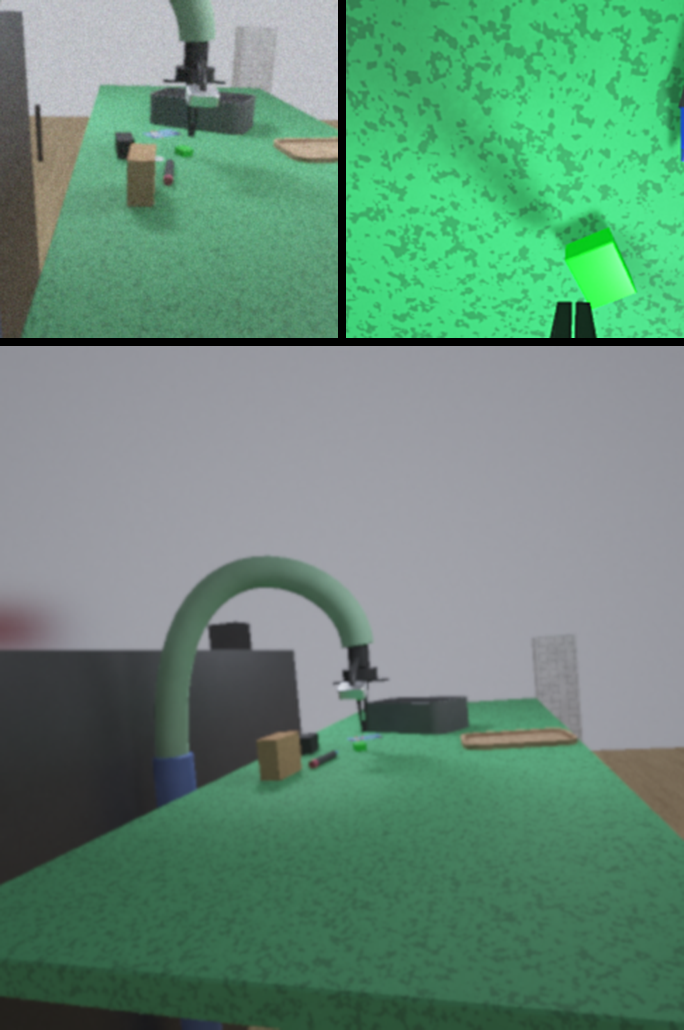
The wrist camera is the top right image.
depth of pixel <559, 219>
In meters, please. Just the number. 0.132
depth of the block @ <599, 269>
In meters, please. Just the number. 0.115
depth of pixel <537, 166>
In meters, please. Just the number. 0.128
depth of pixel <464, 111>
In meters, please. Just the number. 0.131
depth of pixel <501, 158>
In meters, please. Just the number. 0.132
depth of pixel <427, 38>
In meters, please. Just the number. 0.128
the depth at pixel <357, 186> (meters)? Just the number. 0.152
